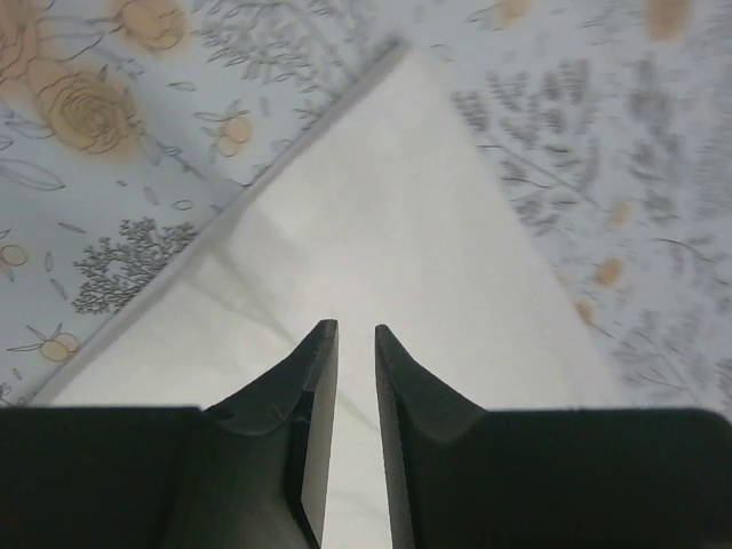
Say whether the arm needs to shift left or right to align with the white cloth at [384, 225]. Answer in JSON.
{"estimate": "right"}

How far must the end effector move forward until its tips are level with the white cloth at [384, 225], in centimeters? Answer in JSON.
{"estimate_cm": 7.5}

